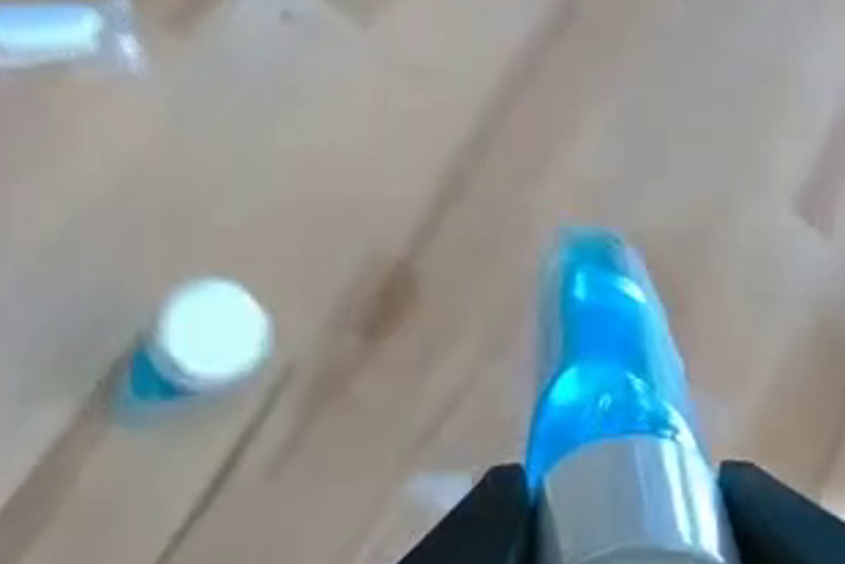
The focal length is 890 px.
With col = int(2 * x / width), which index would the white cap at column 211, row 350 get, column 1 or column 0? column 0
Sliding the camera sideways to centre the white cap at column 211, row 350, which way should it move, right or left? left
